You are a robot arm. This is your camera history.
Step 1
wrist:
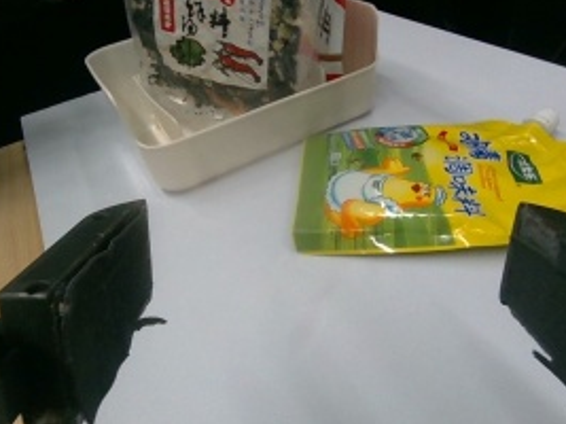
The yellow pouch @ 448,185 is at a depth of 12.1 inches.
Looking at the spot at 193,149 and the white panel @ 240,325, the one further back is the spot at 193,149.
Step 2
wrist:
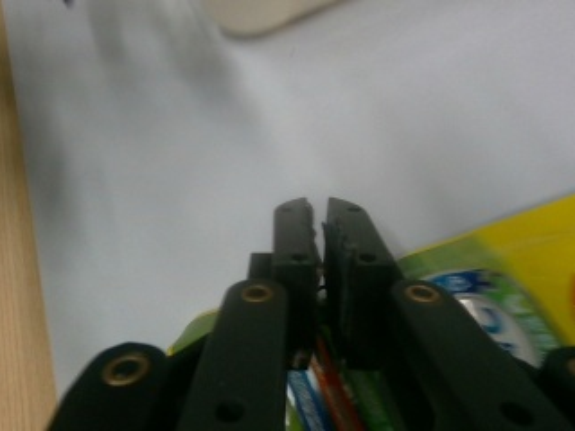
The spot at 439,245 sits 4.9 inches from the camera.
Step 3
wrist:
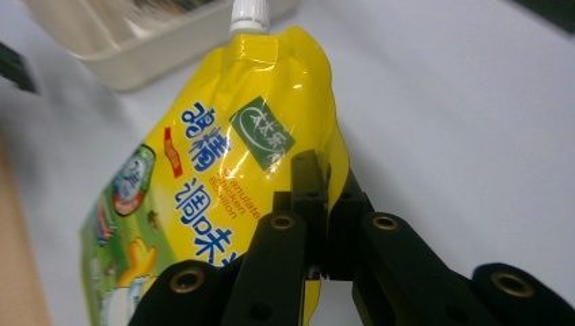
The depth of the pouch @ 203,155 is 5.2 inches.
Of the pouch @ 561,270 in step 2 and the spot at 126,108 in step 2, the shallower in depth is the pouch @ 561,270 in step 2.
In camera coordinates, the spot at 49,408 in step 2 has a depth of 5.6 inches.
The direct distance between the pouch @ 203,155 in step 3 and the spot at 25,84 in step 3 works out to 6.1 inches.
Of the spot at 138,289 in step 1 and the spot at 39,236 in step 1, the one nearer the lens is the spot at 138,289 in step 1.
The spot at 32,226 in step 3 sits 8.7 inches from the camera.
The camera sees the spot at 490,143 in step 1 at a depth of 13.6 inches.
